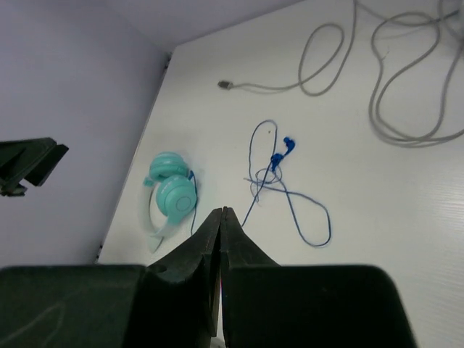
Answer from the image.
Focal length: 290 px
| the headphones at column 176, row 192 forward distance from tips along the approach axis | 10 inches |
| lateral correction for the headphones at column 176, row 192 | left |
